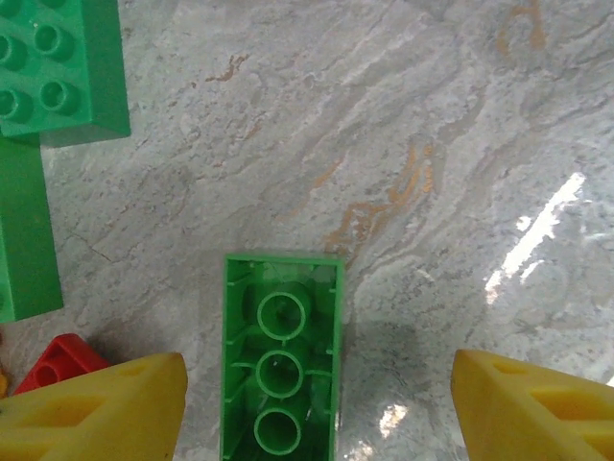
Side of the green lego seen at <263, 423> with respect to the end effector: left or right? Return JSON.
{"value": "left"}
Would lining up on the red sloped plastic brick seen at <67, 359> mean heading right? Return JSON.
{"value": false}
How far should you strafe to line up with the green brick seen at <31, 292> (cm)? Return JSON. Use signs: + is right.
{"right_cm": -9}
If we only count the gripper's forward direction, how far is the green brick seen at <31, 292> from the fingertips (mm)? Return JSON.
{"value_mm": 32}
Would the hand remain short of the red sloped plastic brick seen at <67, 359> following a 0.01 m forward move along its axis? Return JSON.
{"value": true}
